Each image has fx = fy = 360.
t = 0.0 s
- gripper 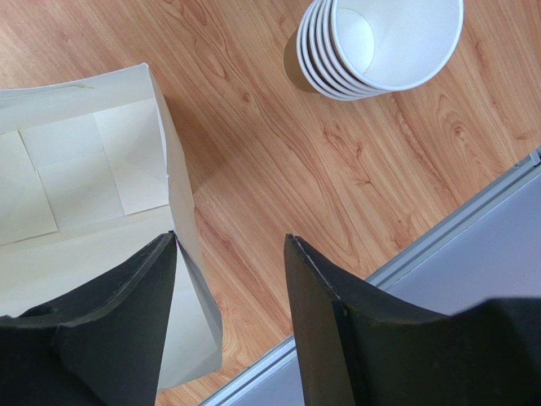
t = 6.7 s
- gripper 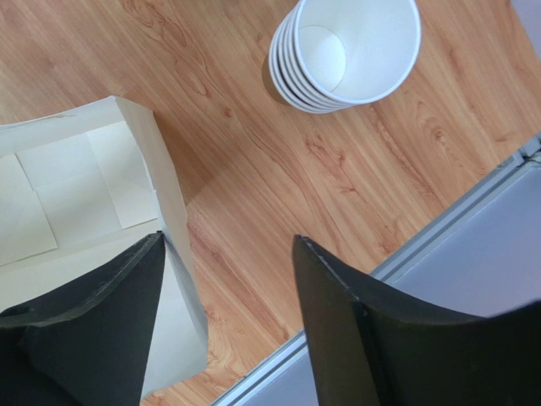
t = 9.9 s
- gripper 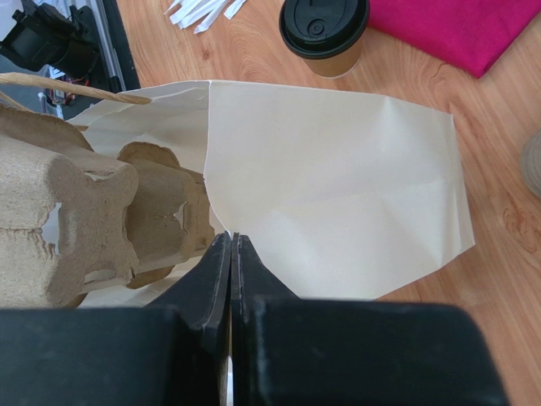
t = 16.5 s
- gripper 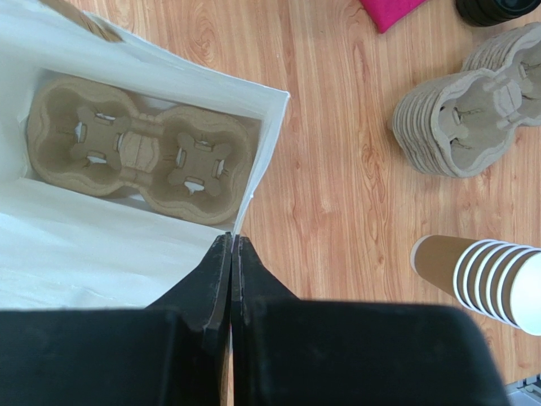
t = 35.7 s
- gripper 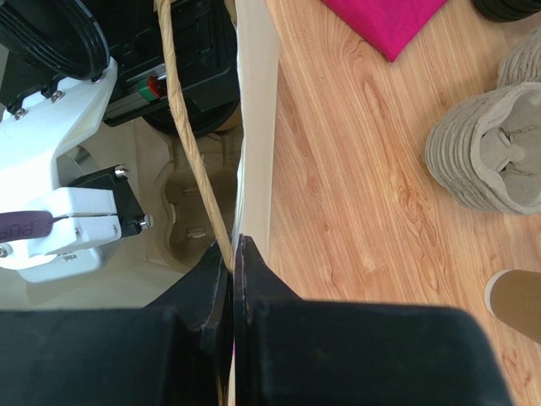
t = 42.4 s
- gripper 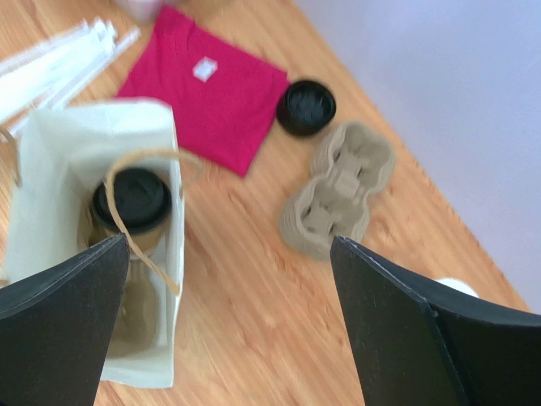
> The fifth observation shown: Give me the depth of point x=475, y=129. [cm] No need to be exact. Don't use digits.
Thirty-three centimetres.
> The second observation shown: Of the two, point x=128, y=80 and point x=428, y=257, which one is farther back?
Point x=428, y=257.
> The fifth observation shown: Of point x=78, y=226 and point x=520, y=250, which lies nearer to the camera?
Point x=78, y=226.
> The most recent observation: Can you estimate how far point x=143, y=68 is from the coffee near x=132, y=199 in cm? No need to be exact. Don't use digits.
Thirty centimetres.
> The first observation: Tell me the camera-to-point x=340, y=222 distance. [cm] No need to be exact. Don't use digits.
Forty-four centimetres.
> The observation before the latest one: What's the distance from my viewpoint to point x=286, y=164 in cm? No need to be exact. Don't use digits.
Forty centimetres.
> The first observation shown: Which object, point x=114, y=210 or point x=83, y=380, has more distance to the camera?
Point x=114, y=210.
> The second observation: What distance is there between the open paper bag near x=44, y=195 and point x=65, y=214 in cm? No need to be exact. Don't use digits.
Three centimetres.
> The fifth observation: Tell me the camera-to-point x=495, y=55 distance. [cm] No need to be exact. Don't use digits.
Forty-five centimetres.
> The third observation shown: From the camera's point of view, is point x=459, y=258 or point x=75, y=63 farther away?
Point x=75, y=63.
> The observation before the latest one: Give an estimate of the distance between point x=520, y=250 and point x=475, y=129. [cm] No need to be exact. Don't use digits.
Twenty-two centimetres.
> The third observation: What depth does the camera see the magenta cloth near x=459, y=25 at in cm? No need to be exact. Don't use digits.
Forty centimetres.
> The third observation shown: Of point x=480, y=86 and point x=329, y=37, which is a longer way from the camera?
Point x=480, y=86.
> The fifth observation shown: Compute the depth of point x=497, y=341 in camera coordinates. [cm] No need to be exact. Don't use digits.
Forty-seven centimetres.
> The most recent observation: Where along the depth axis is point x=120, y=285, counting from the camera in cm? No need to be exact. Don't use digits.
Thirteen centimetres.
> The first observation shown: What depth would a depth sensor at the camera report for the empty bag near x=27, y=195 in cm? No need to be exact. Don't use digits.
Thirty-three centimetres.
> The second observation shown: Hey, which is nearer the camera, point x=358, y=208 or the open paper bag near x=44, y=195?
The open paper bag near x=44, y=195.
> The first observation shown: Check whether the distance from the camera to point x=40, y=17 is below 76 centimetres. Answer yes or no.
Yes.
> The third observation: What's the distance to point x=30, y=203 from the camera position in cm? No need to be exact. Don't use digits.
Twelve centimetres.
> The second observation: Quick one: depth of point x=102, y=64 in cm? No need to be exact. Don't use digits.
Thirty-five centimetres.
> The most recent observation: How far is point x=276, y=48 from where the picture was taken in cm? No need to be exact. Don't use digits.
Sixty-nine centimetres.
